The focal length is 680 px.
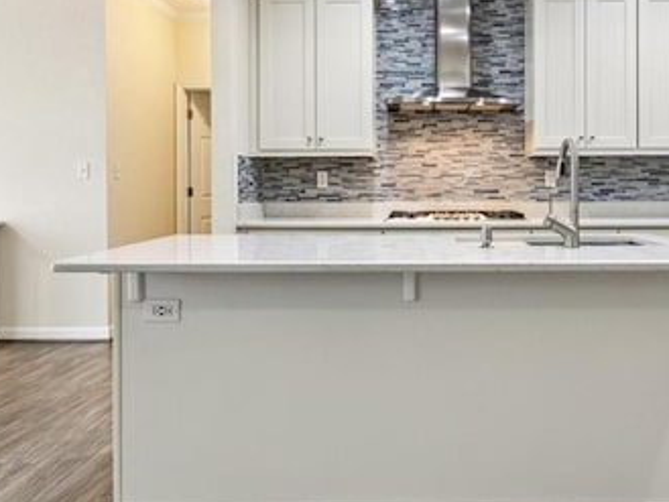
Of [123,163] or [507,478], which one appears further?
[123,163]

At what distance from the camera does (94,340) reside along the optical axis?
525cm

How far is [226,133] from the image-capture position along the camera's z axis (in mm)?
4072

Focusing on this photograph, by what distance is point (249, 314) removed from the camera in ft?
7.87

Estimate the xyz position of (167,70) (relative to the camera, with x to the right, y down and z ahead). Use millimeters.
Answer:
(-1485, -1645, 6234)

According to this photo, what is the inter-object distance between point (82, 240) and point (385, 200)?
2.25 meters

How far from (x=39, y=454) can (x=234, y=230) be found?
1.56 m

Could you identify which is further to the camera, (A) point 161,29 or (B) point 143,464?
(A) point 161,29

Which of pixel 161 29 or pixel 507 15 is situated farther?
pixel 161 29

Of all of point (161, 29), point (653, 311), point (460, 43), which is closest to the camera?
point (653, 311)

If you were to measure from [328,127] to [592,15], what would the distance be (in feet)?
6.17

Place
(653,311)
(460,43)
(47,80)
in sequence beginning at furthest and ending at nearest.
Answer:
1. (47,80)
2. (460,43)
3. (653,311)

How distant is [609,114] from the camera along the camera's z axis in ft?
13.9

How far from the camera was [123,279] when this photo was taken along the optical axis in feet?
8.01

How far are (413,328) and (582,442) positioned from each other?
0.69 metres

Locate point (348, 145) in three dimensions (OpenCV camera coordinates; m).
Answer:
(0.10, -0.70, 4.43)

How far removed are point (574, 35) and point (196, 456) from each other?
3.40 m

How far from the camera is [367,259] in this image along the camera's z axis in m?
2.12

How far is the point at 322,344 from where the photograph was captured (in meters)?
2.38

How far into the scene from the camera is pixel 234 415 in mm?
2432

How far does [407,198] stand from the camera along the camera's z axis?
15.7 ft

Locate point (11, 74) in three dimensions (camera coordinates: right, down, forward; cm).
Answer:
(-233, -130, 516)

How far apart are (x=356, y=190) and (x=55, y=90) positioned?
232 centimetres
